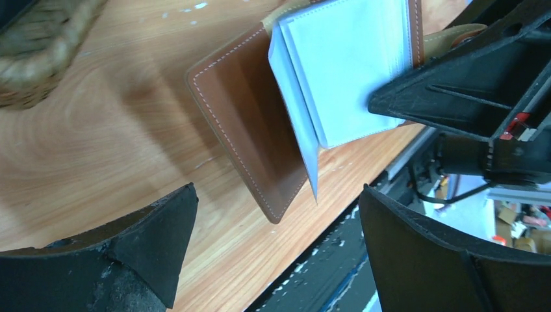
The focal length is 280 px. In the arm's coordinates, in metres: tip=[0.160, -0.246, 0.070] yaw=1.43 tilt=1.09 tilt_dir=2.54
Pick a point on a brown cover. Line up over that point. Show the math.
Brown cover: pixel (232, 82)
Where the gripper would land: (267, 190)
Error right in the image ~ -0.031 m
Error up in the image ~ 0.052 m
Image right, in the arm's axes = (cos(yaw), sin(yaw)) = (cos(1.43), sin(1.43)) = (0.140, 0.990)
Image up, in the arm's axes = (-sin(yaw), cos(yaw)) = (-0.990, 0.140)
Move = error right * image right + error up * image up = -0.031 * (0.140, 0.990) + 0.052 * (-0.990, 0.140) = (-0.056, -0.023) m
Target = tip + move = (0.160, -0.246) + (-0.056, -0.023) = (0.104, -0.269) m
Distance to move = sqrt((-0.056)**2 + (-0.023)**2) = 0.061 m
Lined up already (within 0.02 m)? 0.061 >= 0.02, so no
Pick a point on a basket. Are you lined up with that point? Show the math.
Basket: pixel (35, 58)
Where the gripper would land: (267, 190)
Error right in the image ~ -0.099 m
Error up in the image ~ 0.044 m
Image right, in the arm's axes = (cos(yaw), sin(yaw)) = (cos(1.43), sin(1.43)) = (0.140, 0.990)
Image up, in the arm's axes = (-sin(yaw), cos(yaw)) = (-0.990, 0.140)
Move = error right * image right + error up * image up = -0.099 * (0.140, 0.990) + 0.044 * (-0.990, 0.140) = (-0.057, -0.092) m
Target = tip + move = (0.160, -0.246) + (-0.057, -0.092) = (0.103, -0.338) m
Distance to move = sqrt((-0.057)**2 + (-0.092)**2) = 0.108 m
Lined up (within 0.02 m)? 0.108 >= 0.02, so no
